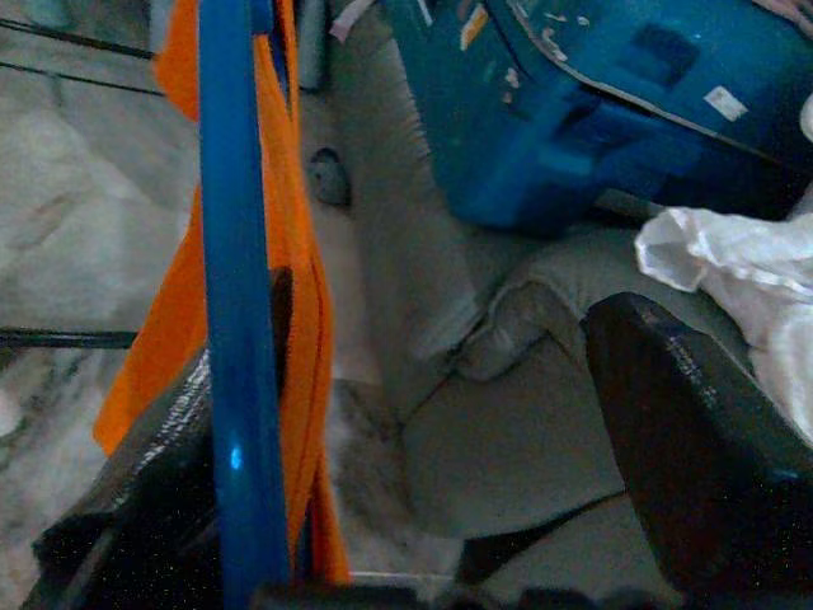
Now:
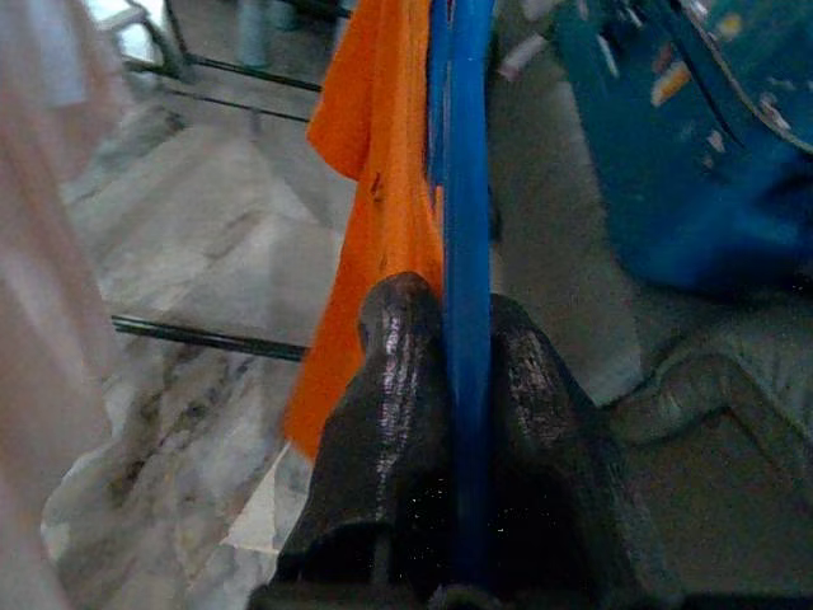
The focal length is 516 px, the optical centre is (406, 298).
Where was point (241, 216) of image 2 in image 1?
[55, 200]
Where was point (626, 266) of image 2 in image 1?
[455, 211]
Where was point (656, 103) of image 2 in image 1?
[463, 48]
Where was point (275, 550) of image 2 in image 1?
hidden
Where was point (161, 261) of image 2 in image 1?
out of view
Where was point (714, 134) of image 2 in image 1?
[510, 72]
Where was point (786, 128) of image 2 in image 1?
[564, 60]
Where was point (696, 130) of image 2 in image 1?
[497, 70]
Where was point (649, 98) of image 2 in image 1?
[458, 44]
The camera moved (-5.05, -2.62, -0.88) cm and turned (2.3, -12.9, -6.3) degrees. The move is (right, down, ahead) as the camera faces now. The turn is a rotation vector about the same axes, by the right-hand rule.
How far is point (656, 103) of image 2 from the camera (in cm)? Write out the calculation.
Same point in image 1: (463, 48)
Lens distortion: small
Corrected for the turn = (463, 48) rotated by (-2.3, 12.9, 6.3) degrees = (611, 74)
Shift in x = 611 - 656 = -45 px
Pixels from centre = 611 - 406 = 205 px
Depth = (focal length × move right - pixels from centre × move ahead) / shift = (516 × (-5.05) - 205 × (-0.88)) / (-45) = (-2605.8 - (-180.4)) / (-45) = -2425.4 / (-45) = 53.9 cm
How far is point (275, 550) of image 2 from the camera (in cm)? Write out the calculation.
Same point in image 1: hidden, so can't triangulate
Depth by eye ≈ 71.9 cm
